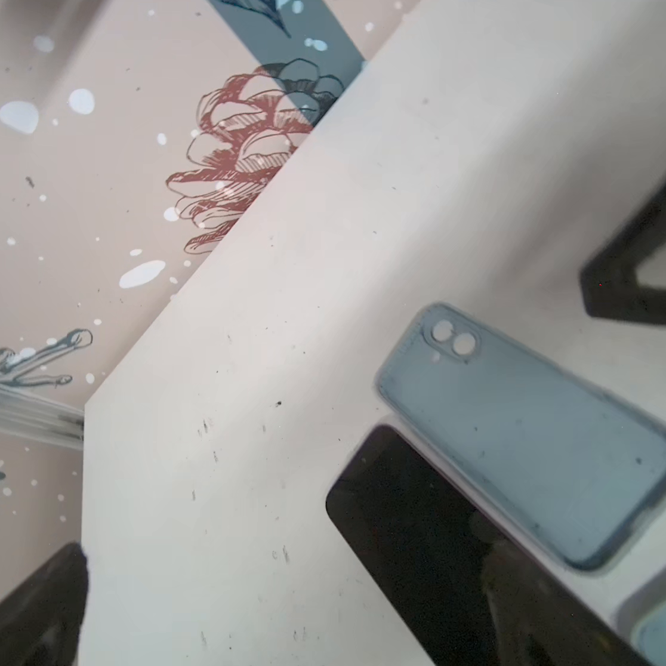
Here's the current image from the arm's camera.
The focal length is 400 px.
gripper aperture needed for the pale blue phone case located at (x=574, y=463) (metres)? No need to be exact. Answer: approx. 0.08 m
